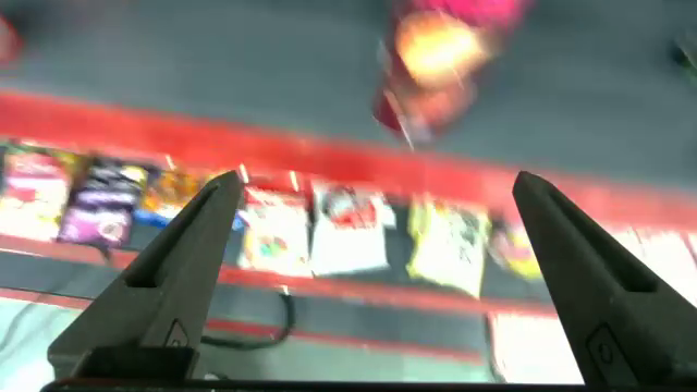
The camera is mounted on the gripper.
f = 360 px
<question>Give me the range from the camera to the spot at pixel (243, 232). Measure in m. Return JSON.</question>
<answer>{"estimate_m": 0.65}</answer>
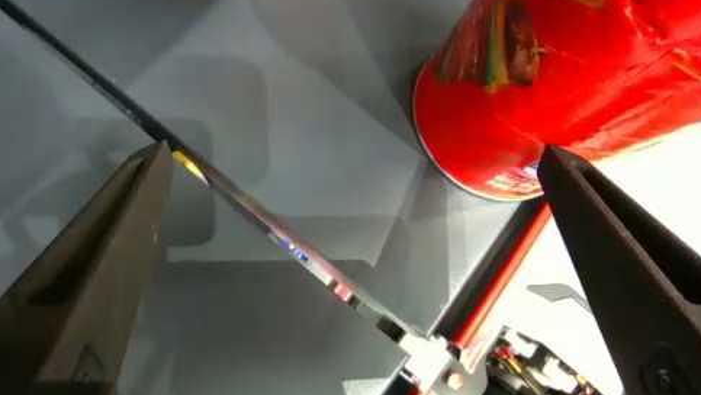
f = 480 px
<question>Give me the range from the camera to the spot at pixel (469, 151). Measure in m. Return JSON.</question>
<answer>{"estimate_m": 0.16}</answer>
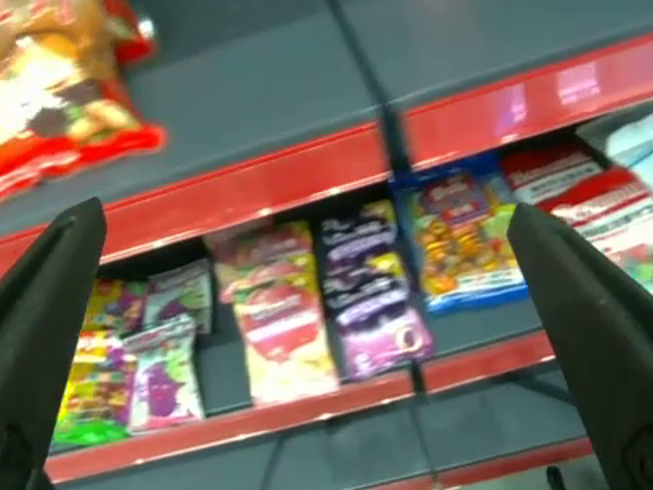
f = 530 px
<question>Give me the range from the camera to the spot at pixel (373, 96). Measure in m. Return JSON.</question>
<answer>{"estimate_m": 0.35}</answer>
